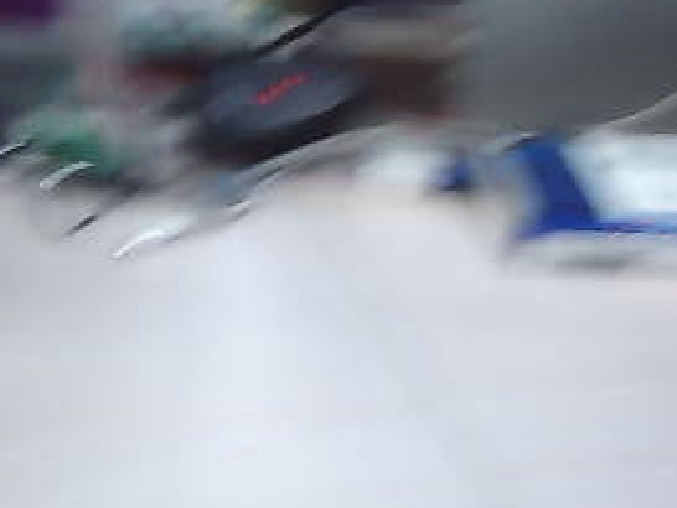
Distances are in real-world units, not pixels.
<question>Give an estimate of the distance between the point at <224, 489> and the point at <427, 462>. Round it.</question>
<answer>0.08 m</answer>
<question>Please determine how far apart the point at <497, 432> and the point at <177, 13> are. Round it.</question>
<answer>0.35 m</answer>
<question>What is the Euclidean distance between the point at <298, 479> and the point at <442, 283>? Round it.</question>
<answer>0.19 m</answer>
